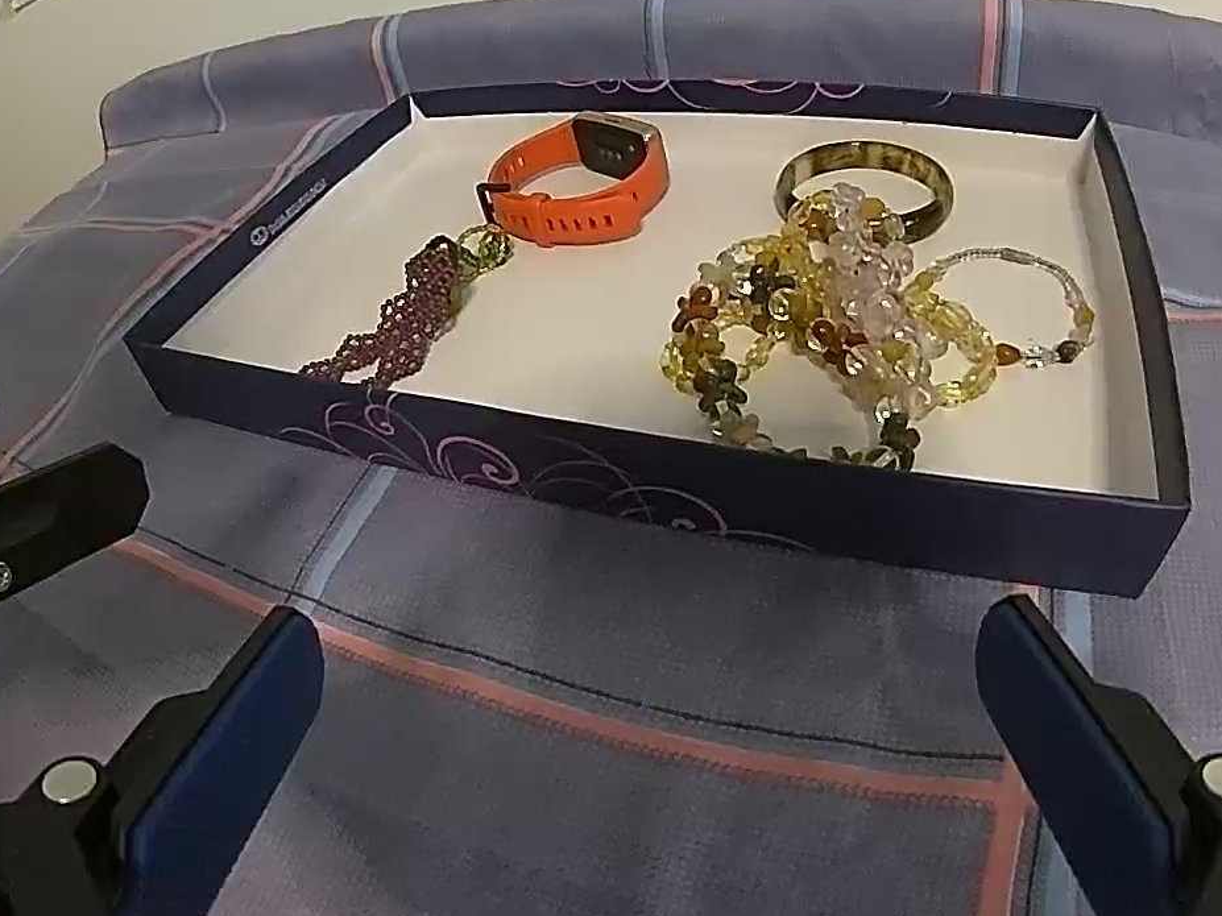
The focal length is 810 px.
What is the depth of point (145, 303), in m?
0.296
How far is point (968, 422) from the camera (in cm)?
19.0
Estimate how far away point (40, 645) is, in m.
0.173
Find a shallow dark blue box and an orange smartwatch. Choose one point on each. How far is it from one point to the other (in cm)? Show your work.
Shallow dark blue box: pixel (1105, 543), depth ~ 13.8 cm
Orange smartwatch: pixel (608, 144), depth ~ 29.8 cm
Difference across the image ~ 16.1 cm
Depth difference = 29.8 - 13.8 = 16.0 cm
Straight-line distance = sqrt(difference across the image**2 + depth difference**2) = sqrt(16.1**2 + 16.0**2) = 22.7 cm
